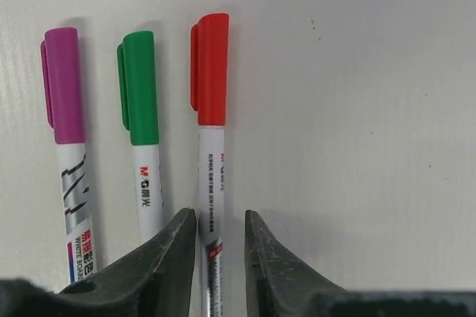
Suppose the magenta cap at (x=59, y=45) got nudged directly away from the red cap at (x=210, y=33). Would it move to the left or right in the image?
left
Moving leftward in the image from the magenta cap at (x=59, y=45), is the gripper heading away from or toward the red cap at (x=210, y=33)?
away from
Which side of the frame, left or right, holds the green cap at (x=136, y=52)?
left
